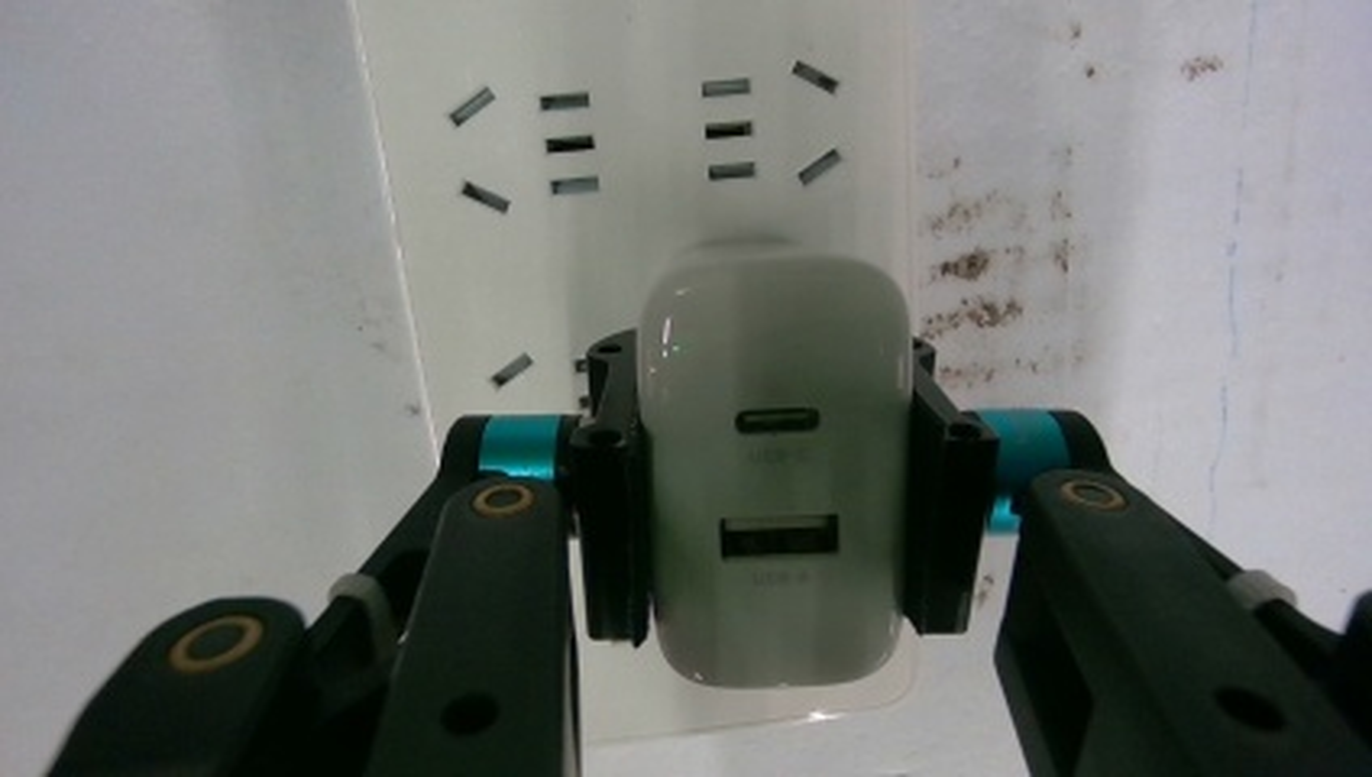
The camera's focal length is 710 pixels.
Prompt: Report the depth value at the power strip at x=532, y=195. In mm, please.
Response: approximately 112 mm

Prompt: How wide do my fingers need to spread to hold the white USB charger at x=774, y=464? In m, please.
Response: approximately 0.031 m

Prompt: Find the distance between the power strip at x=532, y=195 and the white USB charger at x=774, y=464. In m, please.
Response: approximately 0.059 m

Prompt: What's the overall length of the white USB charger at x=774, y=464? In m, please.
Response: approximately 0.055 m

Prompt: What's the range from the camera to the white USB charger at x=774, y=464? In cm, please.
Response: approximately 8.6 cm

